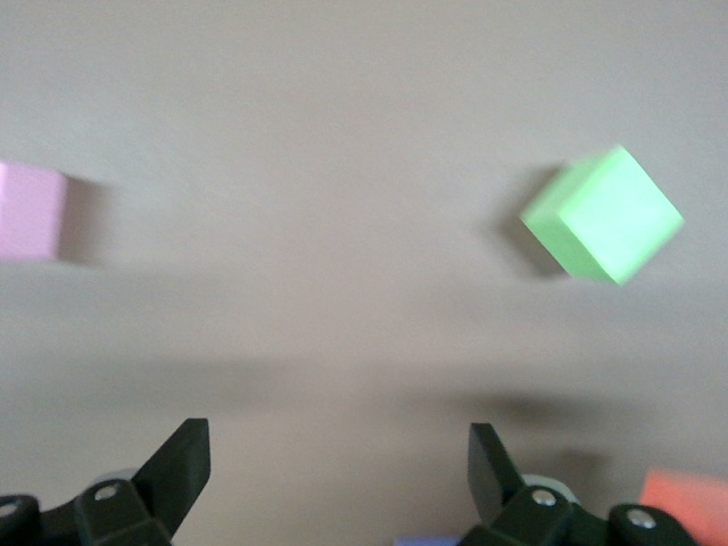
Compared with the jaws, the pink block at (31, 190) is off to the left.
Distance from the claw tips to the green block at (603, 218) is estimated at 210 mm.
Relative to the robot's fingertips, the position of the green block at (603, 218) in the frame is higher.
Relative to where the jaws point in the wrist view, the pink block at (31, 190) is 107 mm up.
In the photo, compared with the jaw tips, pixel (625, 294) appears higher.
